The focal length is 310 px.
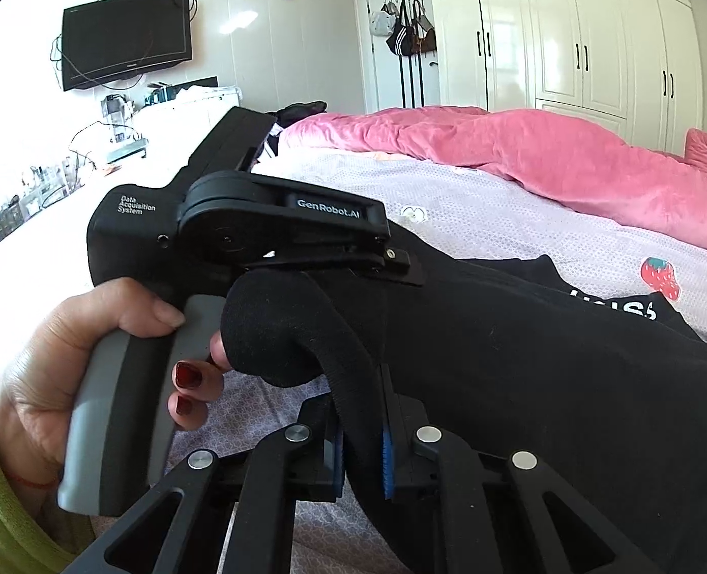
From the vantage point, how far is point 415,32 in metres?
2.320

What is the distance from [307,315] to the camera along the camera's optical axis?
0.287ft

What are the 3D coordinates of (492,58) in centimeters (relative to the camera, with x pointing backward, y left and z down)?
(-178.2, -106.6, -180.7)

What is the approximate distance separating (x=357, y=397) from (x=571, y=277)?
10.26 inches

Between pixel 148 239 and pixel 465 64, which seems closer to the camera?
pixel 148 239

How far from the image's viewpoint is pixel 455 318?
0.182 meters

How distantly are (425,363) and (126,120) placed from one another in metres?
1.646

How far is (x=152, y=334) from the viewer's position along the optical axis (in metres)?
0.103

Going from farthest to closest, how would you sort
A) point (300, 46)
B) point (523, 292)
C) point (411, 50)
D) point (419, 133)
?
point (411, 50) → point (300, 46) → point (419, 133) → point (523, 292)

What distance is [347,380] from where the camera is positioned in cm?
8.6

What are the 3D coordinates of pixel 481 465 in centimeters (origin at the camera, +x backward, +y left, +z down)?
(-6.1, -3.0, 4.2)

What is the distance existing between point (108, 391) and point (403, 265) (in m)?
0.147

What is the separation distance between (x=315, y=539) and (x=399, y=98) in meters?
3.573

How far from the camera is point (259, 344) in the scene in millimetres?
89

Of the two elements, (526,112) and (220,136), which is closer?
(220,136)

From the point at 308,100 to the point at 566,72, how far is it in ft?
7.121

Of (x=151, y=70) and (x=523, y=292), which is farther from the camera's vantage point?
(x=151, y=70)

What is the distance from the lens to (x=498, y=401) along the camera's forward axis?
0.137 m

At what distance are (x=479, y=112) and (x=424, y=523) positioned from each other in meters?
1.600

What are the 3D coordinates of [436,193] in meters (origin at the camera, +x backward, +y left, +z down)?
(-0.418, -0.117, -0.132)

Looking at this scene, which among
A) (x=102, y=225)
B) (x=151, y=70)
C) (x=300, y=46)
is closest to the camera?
(x=102, y=225)

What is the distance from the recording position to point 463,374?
15.3cm

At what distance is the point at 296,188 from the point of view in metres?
0.114
